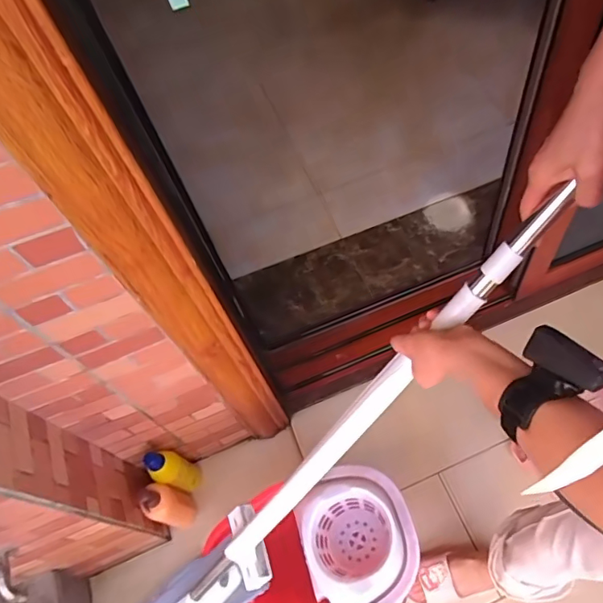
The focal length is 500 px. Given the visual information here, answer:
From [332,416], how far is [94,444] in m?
0.58

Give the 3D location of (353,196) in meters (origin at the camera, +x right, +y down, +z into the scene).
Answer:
(0.205, -0.399, 1.885)

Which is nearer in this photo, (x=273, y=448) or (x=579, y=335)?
(x=273, y=448)

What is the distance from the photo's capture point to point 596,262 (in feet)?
4.67

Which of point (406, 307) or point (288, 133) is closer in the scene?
point (406, 307)

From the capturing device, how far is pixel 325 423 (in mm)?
1370

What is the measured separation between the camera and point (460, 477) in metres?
1.22

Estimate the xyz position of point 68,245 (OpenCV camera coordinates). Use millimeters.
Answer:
(-284, -69, 662)

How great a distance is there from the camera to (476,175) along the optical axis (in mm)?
1883

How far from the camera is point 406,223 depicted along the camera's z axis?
1.65 meters

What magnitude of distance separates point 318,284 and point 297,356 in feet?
0.87

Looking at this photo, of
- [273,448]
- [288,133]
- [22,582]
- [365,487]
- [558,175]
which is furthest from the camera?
[288,133]

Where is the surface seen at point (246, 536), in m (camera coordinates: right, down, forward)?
(-0.082, 0.370, 0.789)

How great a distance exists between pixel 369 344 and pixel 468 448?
399mm

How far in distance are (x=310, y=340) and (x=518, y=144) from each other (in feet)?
2.55

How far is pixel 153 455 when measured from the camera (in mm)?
1163

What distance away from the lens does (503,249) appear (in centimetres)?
51.0

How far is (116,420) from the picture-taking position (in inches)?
41.40

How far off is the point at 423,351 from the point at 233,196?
56.24 inches

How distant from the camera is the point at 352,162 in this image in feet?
6.30

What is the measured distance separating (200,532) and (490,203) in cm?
135.5

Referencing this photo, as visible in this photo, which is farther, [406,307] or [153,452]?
[406,307]

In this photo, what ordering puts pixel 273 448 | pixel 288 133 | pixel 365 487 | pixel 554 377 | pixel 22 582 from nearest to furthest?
pixel 554 377
pixel 365 487
pixel 22 582
pixel 273 448
pixel 288 133
